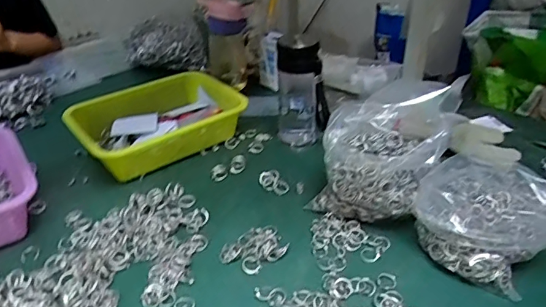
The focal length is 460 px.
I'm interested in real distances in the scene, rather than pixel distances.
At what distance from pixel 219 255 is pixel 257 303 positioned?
0.088m

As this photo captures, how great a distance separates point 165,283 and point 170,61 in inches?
24.76

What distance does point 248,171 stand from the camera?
72.4 cm

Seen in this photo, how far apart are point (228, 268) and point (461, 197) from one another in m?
0.296

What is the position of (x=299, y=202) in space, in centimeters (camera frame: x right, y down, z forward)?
(3.8, 7.1, 66.4)

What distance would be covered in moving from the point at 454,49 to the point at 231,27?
1.453 meters

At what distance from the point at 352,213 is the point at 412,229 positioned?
80 millimetres

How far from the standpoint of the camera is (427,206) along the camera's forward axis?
1.854ft

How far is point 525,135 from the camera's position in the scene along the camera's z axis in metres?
0.801

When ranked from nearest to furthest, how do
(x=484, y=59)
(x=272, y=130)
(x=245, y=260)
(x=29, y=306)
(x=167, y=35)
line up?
(x=29, y=306) < (x=245, y=260) < (x=272, y=130) < (x=167, y=35) < (x=484, y=59)

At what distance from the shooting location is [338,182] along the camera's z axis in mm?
595

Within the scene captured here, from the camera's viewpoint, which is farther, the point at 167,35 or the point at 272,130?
the point at 167,35

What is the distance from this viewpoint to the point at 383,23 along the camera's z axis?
2.233 meters

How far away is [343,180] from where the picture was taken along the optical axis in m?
0.588

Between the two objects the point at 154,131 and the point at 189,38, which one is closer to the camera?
the point at 154,131

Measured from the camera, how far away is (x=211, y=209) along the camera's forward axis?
65.8 centimetres

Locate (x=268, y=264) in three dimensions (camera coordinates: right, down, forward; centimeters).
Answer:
(-0.6, 13.5, 55.9)

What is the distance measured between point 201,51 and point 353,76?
376 mm

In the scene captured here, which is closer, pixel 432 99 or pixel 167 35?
pixel 432 99

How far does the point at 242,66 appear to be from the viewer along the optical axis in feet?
3.217

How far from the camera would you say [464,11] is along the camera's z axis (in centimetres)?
188.4

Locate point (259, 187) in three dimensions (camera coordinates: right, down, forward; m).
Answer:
(-0.021, 0.052, 0.694)

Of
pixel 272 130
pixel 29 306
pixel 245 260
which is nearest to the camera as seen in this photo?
pixel 29 306
